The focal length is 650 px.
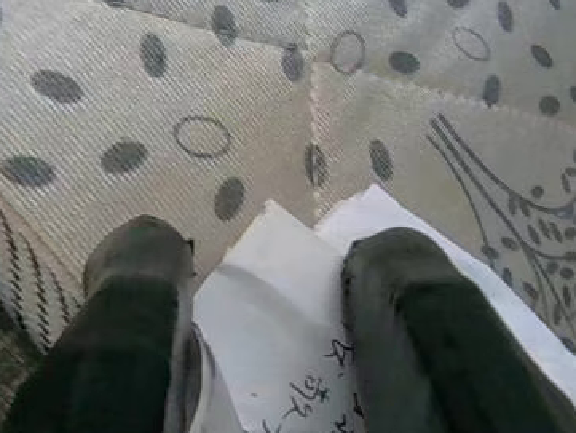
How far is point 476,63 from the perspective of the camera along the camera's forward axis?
0.544ft

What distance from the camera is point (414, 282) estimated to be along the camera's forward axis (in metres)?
0.089

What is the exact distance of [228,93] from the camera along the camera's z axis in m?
0.123

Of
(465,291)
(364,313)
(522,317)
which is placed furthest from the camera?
(522,317)

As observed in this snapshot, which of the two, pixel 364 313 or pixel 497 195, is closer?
pixel 364 313

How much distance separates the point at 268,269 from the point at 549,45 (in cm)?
11.3

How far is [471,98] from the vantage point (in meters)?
0.162

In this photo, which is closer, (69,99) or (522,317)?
(69,99)

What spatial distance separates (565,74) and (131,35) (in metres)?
0.124

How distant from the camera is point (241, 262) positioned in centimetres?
11.8

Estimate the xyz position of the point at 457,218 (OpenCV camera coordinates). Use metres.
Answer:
(0.037, 0.001, 0.148)

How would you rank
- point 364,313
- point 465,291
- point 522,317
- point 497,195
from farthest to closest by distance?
point 497,195 → point 522,317 → point 364,313 → point 465,291

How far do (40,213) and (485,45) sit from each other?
0.120 metres

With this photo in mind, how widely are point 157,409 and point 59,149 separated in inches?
2.24

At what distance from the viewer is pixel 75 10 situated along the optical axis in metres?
0.112

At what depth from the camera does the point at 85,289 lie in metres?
0.098

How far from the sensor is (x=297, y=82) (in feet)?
0.437

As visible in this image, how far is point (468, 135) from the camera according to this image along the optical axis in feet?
0.518

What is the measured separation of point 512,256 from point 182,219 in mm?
83

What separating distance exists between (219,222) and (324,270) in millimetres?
22

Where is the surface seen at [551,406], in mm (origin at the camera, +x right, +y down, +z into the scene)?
(26, 19, 68)

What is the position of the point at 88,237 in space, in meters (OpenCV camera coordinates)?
(-0.033, 0.004, 0.103)

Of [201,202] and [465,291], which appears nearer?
[465,291]
